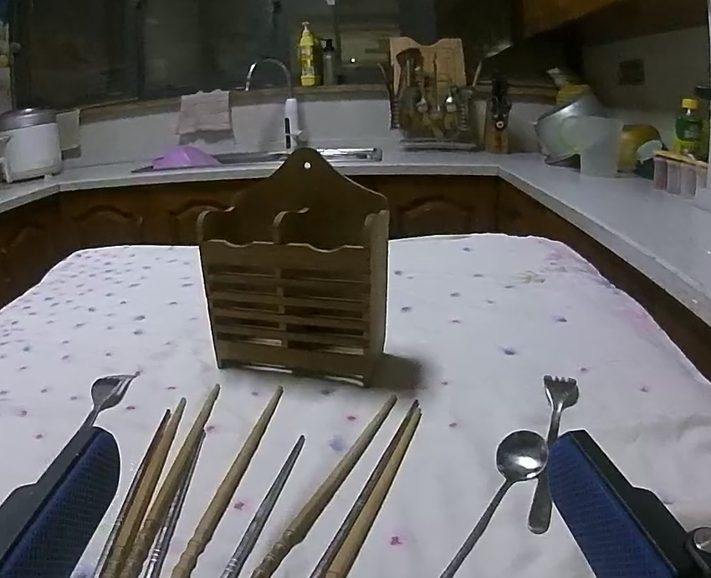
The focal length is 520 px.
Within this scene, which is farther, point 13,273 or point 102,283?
point 13,273

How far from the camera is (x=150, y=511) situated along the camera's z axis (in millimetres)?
271

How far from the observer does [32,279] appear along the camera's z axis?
1389 millimetres

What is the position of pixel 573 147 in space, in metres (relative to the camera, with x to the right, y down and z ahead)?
(0.615, -0.393, 1.320)

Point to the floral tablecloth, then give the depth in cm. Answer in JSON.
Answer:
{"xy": [487, 310], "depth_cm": 55.0}

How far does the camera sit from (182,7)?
196.1 cm

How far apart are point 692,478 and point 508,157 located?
1517 mm

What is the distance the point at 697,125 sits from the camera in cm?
107.2

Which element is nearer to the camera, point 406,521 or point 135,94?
point 406,521

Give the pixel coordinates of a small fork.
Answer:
(545, 446)

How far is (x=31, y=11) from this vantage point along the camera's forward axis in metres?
1.922

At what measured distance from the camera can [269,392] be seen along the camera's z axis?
0.403m

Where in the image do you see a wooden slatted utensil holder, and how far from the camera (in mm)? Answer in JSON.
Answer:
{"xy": [296, 289], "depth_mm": 405}

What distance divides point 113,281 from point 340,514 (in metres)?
0.528

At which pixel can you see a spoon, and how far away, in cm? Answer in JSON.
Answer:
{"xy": [473, 530], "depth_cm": 26.0}

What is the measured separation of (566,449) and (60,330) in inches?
21.77

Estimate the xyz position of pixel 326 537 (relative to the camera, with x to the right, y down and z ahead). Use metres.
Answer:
(-0.015, 0.136, 0.260)

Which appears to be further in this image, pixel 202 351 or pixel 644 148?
pixel 644 148

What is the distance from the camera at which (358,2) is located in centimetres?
192.6

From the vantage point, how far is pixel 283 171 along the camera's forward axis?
0.443 m

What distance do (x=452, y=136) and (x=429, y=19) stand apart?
0.588m
